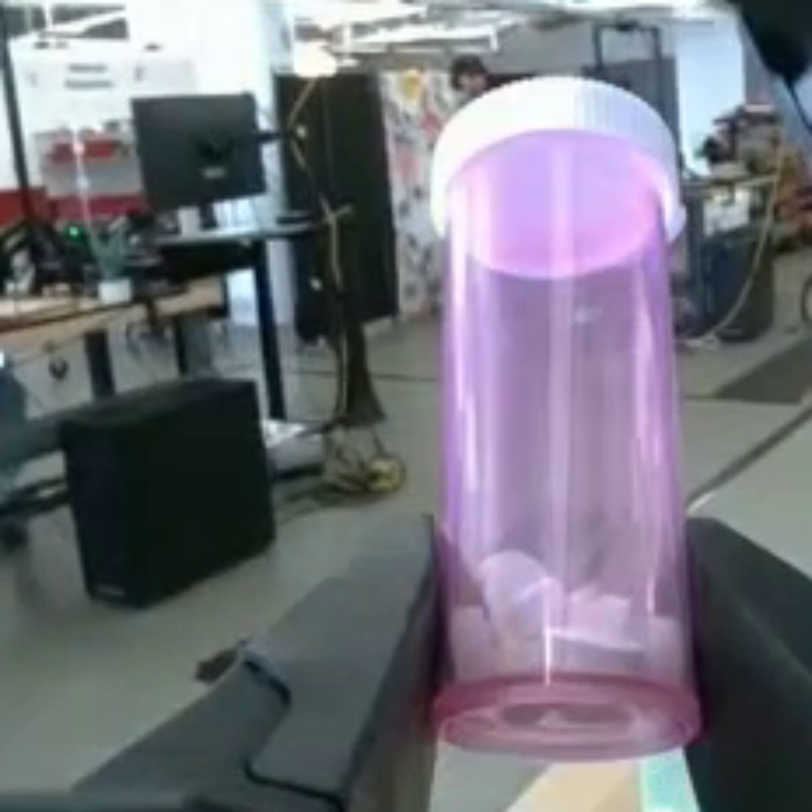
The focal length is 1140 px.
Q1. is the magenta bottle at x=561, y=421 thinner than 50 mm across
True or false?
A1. true

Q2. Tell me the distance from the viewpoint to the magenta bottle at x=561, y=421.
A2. 10 cm or so.

